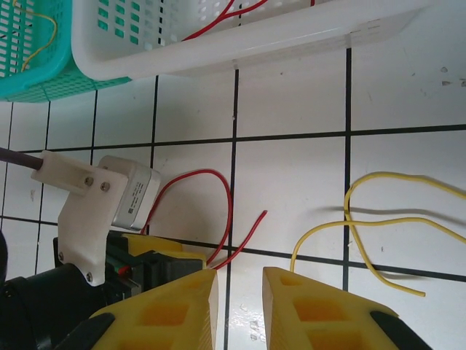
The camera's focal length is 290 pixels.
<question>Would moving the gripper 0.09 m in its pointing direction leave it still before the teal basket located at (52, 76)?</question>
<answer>yep</answer>
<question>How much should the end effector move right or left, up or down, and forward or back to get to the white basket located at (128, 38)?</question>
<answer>0.093 m to the left, 0.070 m up and 0.206 m forward</answer>
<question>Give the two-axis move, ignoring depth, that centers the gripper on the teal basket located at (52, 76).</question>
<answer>0.152 m to the left and 0.042 m up</answer>
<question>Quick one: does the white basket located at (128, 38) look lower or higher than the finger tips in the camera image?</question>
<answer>higher</answer>
